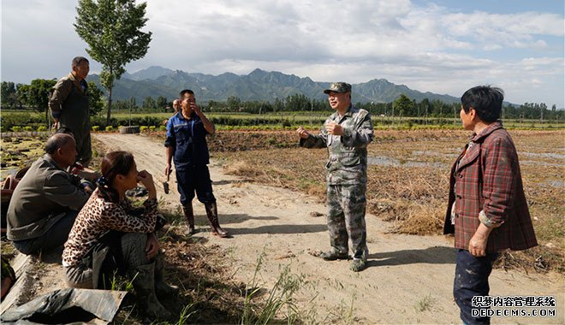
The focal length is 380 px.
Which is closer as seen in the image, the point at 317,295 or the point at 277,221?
the point at 317,295

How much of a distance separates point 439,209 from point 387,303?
2.72 meters

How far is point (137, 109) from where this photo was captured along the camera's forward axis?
57.6 metres

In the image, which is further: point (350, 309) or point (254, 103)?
point (254, 103)

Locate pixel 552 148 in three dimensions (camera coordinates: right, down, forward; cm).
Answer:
(1607, -84, 2252)

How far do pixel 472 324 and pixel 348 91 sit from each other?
7.77 feet

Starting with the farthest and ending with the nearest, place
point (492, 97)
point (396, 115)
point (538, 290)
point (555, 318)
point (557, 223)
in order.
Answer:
1. point (396, 115)
2. point (557, 223)
3. point (538, 290)
4. point (555, 318)
5. point (492, 97)

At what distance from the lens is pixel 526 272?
412 centimetres

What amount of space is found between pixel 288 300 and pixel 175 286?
3.23 ft

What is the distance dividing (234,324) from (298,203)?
13.4 feet

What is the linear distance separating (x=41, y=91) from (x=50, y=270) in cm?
2860

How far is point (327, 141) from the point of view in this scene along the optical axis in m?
4.15

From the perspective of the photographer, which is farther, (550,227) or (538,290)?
(550,227)

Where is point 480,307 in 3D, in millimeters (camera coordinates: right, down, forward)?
(1249, 915, 2385)

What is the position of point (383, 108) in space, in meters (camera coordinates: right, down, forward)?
(20.24, -10.85, 75.50)

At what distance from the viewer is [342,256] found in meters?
4.24

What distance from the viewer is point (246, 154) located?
15.9m

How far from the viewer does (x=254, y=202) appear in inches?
270

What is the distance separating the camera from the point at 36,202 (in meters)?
3.29

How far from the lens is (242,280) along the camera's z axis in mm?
3727

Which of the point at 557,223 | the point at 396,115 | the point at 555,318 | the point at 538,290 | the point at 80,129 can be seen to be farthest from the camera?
the point at 396,115

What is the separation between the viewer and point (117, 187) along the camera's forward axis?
267 centimetres

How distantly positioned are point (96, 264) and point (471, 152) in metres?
2.63
